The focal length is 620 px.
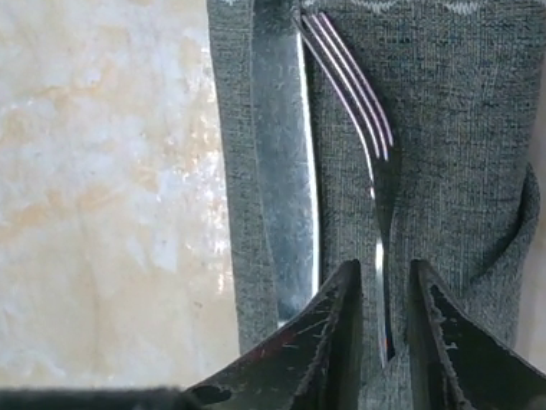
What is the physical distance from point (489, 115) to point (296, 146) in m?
0.056

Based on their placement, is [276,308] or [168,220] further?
[168,220]

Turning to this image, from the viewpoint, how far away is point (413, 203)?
0.164 meters

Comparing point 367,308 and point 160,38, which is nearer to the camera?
point 367,308

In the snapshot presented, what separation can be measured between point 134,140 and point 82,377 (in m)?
0.111

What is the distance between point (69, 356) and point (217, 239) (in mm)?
98

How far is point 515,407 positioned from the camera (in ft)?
0.216

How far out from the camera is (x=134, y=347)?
26.3 centimetres

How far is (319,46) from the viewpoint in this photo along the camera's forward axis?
0.537ft

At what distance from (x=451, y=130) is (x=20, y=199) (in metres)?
0.185

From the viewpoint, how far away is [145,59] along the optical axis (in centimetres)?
22.1

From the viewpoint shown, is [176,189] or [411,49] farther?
[176,189]

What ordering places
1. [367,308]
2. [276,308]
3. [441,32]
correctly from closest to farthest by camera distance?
1. [441,32]
2. [367,308]
3. [276,308]

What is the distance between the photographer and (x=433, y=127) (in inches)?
6.17

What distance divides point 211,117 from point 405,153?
0.077 meters

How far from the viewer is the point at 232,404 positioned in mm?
71

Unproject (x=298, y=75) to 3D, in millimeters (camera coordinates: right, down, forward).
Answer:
(7, -35, 170)

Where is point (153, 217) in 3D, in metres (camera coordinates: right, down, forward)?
(-0.042, 0.005, 0.239)

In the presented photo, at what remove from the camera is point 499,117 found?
14.5cm

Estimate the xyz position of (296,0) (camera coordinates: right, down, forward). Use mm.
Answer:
(7, -54, 164)

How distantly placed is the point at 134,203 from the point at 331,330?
0.155 meters

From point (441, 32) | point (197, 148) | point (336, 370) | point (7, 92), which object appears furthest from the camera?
point (7, 92)

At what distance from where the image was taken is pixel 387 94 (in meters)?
0.162
